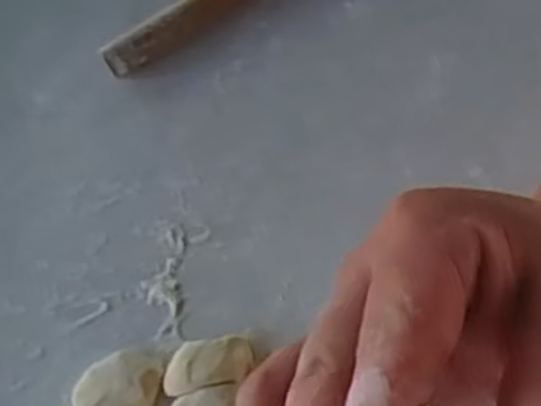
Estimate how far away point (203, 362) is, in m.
0.540
